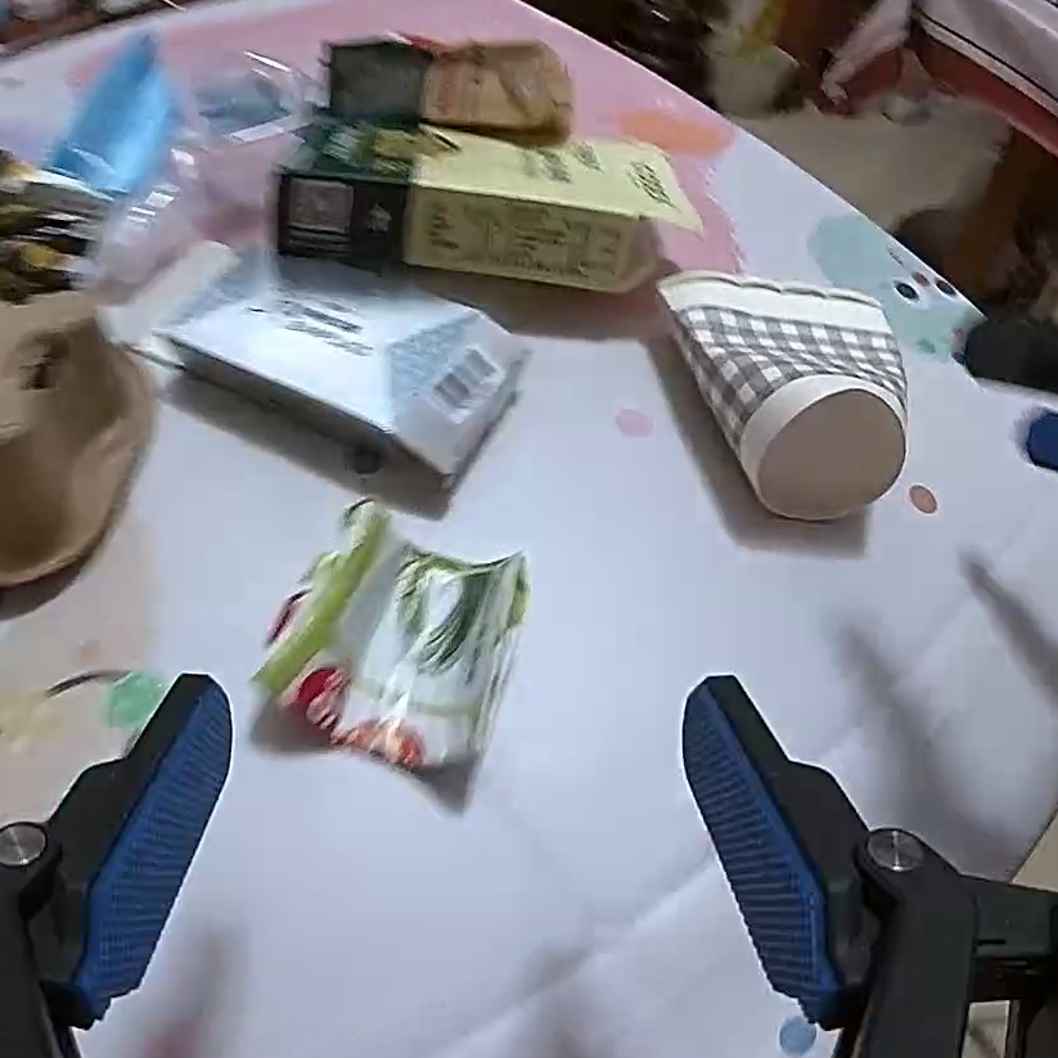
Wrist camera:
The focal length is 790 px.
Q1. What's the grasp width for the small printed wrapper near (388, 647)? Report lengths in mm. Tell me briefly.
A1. The breadth of the small printed wrapper near (388, 647) is about 56 mm.

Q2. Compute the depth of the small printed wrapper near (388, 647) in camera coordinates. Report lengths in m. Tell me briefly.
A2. From the lens, the small printed wrapper near (388, 647) is about 0.200 m away.

